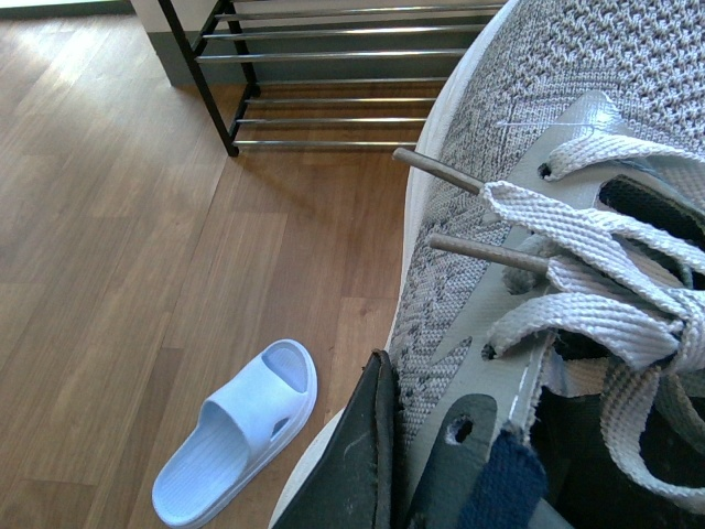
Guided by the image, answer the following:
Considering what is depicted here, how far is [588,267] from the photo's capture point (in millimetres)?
72

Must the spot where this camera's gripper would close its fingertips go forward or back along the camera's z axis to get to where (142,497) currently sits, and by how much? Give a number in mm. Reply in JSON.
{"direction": "forward", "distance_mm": 431}

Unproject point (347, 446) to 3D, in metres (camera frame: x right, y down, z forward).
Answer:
(-0.001, 0.027, 0.068)

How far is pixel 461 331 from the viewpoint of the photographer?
0.080 meters

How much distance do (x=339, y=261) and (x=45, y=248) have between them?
1.754 ft

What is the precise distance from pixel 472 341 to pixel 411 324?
0.019 m

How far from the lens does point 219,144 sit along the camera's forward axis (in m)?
0.862

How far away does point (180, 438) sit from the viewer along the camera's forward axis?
56.6 centimetres

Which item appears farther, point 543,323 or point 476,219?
point 476,219

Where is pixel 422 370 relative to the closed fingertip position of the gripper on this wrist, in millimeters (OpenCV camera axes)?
(4, -3, -19)

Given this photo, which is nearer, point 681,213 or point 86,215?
point 681,213

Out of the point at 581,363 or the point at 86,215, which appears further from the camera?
the point at 86,215

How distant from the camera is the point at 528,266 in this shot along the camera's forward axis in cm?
7.3

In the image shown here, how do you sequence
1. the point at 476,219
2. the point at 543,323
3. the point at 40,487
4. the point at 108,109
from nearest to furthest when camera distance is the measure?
the point at 543,323 → the point at 476,219 → the point at 40,487 → the point at 108,109

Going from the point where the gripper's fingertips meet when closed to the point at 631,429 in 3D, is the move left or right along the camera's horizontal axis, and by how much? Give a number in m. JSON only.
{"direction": "right", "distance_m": 0.036}

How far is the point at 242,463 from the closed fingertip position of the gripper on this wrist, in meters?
0.477

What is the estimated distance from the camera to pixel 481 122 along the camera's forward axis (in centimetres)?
11.6

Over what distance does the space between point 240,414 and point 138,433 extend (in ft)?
0.596

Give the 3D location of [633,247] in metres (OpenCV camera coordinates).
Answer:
(0.048, -0.004, 0.074)

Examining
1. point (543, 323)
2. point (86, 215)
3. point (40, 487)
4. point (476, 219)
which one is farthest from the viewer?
point (86, 215)

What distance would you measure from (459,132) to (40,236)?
0.894 m

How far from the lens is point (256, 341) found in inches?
24.58

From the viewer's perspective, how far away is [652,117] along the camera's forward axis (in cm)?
10.0

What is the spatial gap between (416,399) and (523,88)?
8.4 cm

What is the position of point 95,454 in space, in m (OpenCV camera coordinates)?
(-0.336, 0.242, 0.571)

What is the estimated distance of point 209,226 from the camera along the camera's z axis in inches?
29.52

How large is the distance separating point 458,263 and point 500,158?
0.032 meters
